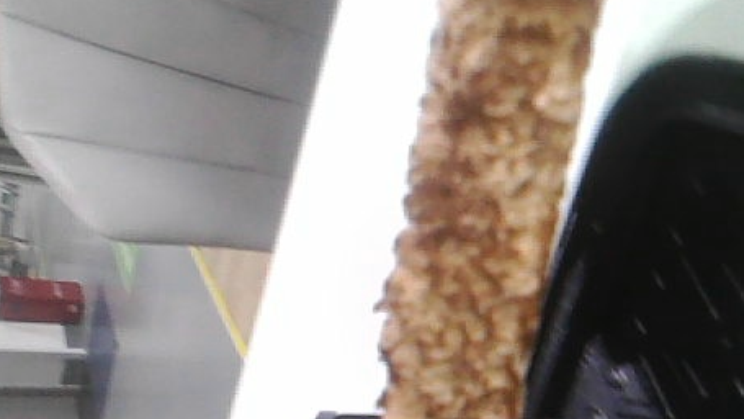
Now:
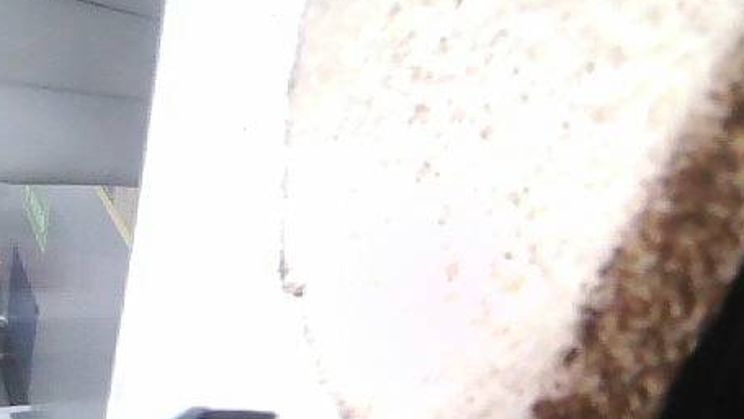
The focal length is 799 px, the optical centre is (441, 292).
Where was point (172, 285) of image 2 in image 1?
[297, 368]
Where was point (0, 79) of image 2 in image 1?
[123, 145]
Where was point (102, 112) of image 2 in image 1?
[212, 178]
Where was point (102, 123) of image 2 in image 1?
[211, 189]
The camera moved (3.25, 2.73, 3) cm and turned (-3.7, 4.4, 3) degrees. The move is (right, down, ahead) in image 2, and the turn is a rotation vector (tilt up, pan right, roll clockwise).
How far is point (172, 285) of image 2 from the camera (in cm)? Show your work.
Same point in image 1: (297, 368)
Lens distortion: small
With the camera's turn undone = (297, 368) rotated by (3.7, -4.4, -3) degrees = (236, 326)
Parallax in x = 236 - 172 = 64 px
Pixels from centre = 236 - 441 = -205 px
Depth = (focal length · move right - pixels from centre · move ahead) / parallax = (799 · 3.25 - (-205) · 3) / 64 = (2596.75 - (-615)) / 64 = 3211.75 / 64 = 50.2 cm
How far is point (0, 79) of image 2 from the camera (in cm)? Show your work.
Same point in image 1: (123, 145)
Lens distortion: small
With the camera's turn undone = (123, 145) rotated by (3.7, -4.4, -3) degrees = (35, 104)
Parallax in x = 35 - 0 = 35 px
Pixels from centre = 35 - 441 = -406 px
Depth = (focal length · move right - pixels from centre · move ahead) / parallax = (799 · 3.25 - (-406) · 3) / 35 = (2596.75 - (-1218)) / 35 = 3814.75 / 35 = 109.0 cm
